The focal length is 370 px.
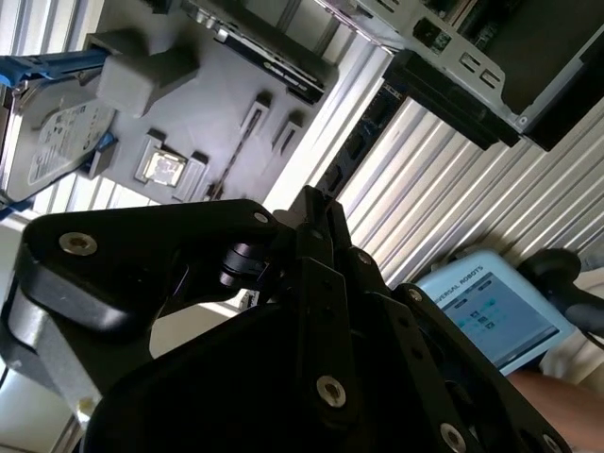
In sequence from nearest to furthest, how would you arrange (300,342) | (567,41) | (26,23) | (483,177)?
1. (300,342)
2. (567,41)
3. (26,23)
4. (483,177)

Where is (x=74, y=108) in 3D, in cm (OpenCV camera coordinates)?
(-17.0, -8.8, 27.8)

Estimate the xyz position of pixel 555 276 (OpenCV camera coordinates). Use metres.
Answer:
(0.312, 0.063, 0.453)

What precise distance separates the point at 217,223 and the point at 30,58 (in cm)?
22.1

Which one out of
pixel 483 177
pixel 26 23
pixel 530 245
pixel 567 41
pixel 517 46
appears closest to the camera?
pixel 567 41

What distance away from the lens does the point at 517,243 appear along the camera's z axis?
45.2cm

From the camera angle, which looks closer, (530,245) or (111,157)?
(111,157)

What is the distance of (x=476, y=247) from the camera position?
16.99 inches

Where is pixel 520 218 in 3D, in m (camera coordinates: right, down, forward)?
(0.258, -0.008, 0.436)

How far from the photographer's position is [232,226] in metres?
0.099

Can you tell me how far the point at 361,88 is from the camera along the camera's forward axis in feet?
1.178

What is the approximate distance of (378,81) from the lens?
0.356m

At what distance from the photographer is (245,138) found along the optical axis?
37.5cm

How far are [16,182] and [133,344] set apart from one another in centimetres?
25.5

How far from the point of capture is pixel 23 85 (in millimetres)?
216

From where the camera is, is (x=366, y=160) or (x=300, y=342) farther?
(x=366, y=160)

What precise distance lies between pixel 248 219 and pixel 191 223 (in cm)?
1.8

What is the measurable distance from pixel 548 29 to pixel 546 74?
0.081 metres

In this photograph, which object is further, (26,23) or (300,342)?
(26,23)

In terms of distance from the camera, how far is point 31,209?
1.378ft

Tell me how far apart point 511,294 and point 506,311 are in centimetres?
2.8

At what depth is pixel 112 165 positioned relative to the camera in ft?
1.271

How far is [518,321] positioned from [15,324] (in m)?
0.534
